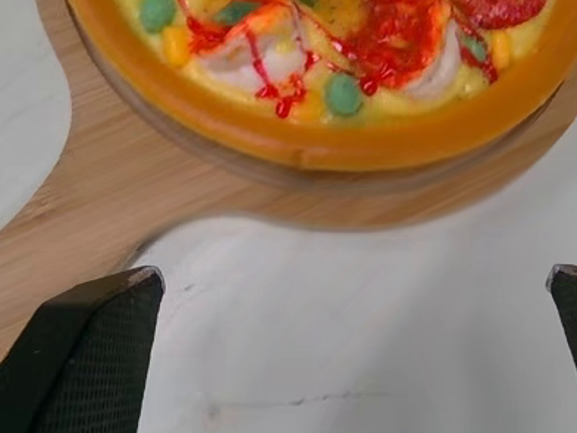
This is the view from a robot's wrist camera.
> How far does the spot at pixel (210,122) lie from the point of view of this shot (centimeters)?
It's 15.0 cm away.
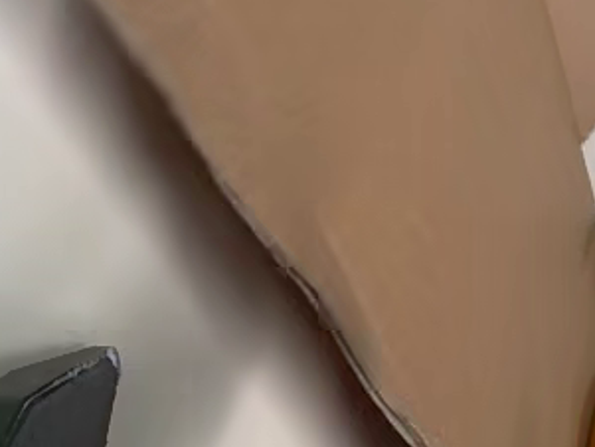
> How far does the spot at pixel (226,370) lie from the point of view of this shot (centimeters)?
It's 12.1 cm away.
